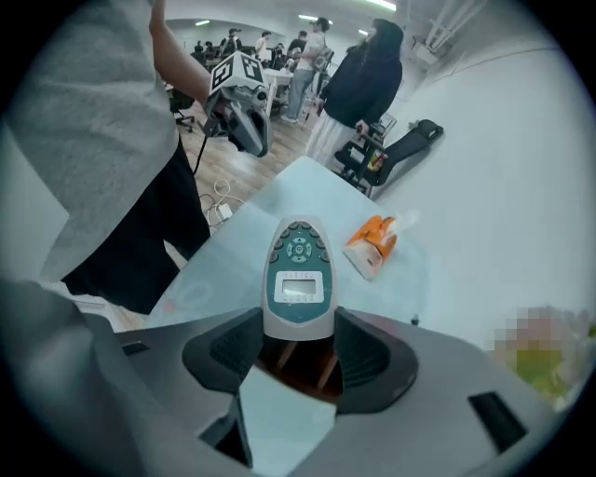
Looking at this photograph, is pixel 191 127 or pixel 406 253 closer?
pixel 406 253

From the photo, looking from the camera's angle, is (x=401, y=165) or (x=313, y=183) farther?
(x=401, y=165)

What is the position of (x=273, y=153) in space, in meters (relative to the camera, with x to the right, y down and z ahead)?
(-0.313, -1.062, 1.535)

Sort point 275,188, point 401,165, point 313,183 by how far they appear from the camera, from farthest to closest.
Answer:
1. point 401,165
2. point 313,183
3. point 275,188

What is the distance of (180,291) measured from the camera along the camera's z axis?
19.1cm

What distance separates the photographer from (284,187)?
340mm

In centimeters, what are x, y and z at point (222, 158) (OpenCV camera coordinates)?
(-82.6, -87.7, 127.3)

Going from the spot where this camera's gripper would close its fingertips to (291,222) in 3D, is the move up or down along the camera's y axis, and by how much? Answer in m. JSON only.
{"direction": "up", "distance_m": 0.068}

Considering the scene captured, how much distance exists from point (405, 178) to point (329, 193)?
1.134m

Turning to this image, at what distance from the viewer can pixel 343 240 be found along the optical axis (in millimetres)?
327

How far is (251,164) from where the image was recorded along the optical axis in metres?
1.358

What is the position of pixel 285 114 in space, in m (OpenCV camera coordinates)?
(-0.254, -2.360, 2.093)

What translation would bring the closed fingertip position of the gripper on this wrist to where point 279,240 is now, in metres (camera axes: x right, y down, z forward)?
(-0.008, -0.053, 0.004)

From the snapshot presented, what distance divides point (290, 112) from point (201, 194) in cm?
228.0

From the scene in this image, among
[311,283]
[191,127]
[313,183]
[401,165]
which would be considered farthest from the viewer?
[191,127]

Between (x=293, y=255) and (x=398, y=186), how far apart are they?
139.9 centimetres

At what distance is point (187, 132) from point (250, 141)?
2.181 m

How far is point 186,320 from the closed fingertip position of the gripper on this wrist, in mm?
209

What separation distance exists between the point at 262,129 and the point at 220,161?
56.79 inches

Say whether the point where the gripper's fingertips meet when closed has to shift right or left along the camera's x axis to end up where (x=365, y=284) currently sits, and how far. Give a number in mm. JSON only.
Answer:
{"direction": "right", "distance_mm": 160}

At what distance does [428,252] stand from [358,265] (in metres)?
0.410

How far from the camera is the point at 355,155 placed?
1188 mm

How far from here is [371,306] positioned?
28.1cm

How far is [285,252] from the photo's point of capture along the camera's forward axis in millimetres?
107

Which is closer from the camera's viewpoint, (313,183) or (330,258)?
(330,258)

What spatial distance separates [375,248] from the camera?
0.266 m

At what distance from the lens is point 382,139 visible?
3050 mm
